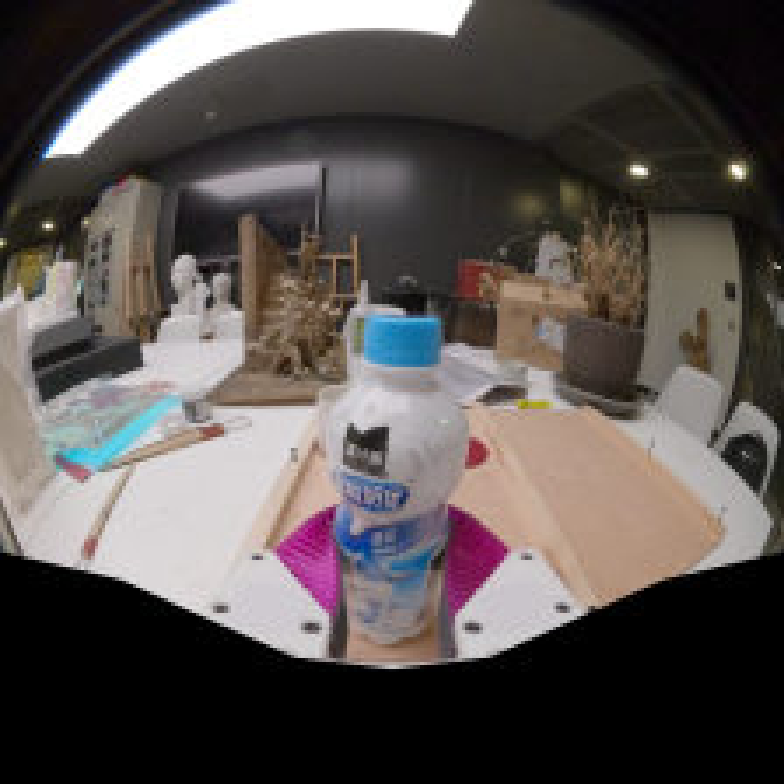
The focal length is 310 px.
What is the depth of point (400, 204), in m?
2.26
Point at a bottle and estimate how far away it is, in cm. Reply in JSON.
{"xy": [400, 474], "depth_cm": 9.0}
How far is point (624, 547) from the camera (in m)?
0.22
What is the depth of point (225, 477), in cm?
32.9
